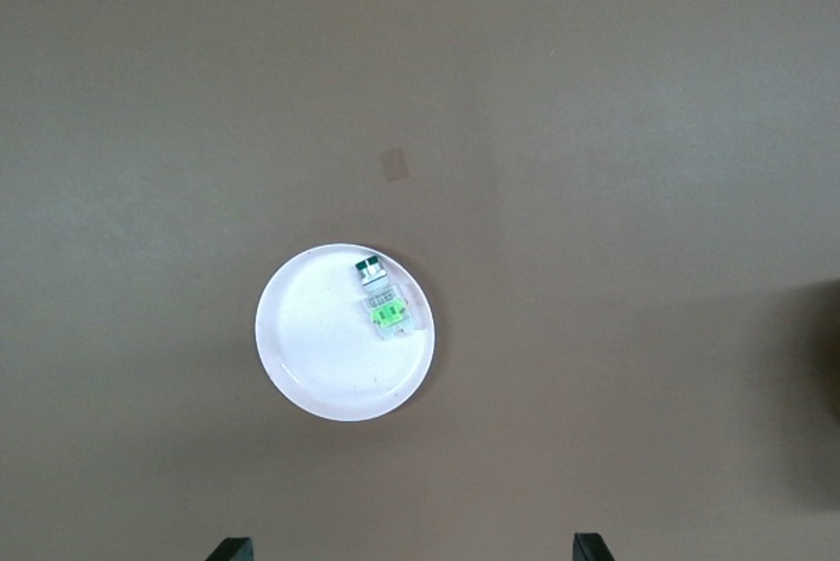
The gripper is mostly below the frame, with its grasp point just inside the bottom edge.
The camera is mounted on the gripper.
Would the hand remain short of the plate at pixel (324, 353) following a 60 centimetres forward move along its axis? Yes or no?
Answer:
No.
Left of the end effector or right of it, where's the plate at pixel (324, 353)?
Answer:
Left.
